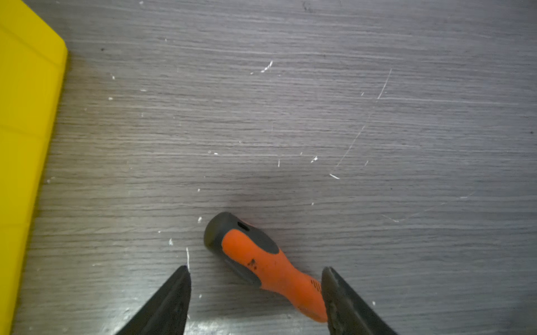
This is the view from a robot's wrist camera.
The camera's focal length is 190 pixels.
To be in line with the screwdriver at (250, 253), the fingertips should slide 0.3cm left.
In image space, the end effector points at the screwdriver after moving up.
